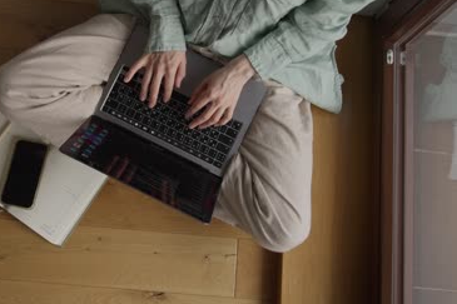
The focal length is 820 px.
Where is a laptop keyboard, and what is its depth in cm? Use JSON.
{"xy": [170, 121], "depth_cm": 160.9}
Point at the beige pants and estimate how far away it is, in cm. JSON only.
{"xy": [248, 177], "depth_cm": 161.1}
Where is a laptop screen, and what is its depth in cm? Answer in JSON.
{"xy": [144, 167], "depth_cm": 161.1}
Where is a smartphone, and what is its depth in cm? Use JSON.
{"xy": [24, 174], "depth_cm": 184.4}
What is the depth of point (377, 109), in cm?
181.9
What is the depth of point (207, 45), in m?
1.63
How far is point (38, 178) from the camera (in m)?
1.85
